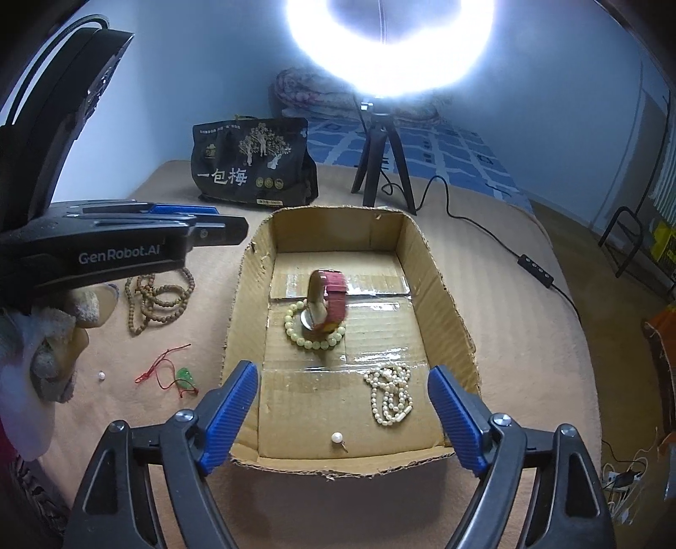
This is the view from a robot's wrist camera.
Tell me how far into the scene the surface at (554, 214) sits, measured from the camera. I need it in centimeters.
Looks like 126.0cm.
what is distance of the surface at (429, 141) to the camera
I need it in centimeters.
It's roughly 80.1cm from the lens.
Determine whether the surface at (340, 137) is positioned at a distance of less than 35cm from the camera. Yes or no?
no
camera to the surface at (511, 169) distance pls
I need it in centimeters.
126.3cm from the camera.
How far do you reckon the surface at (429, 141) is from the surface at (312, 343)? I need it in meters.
That's roughly 0.905m.
